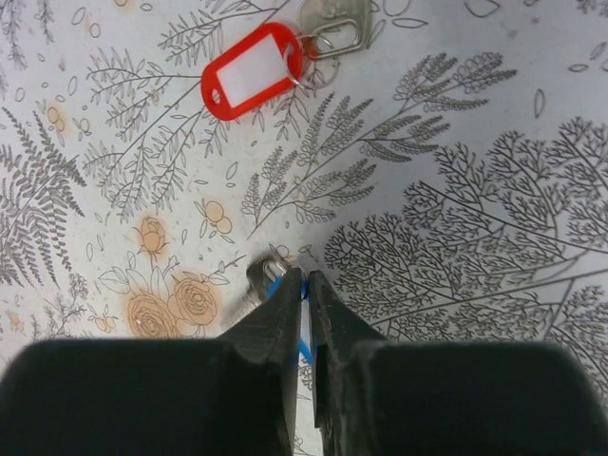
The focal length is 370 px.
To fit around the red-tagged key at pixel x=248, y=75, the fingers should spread 0.9 inches.
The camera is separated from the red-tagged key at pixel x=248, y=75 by 5.3 inches.
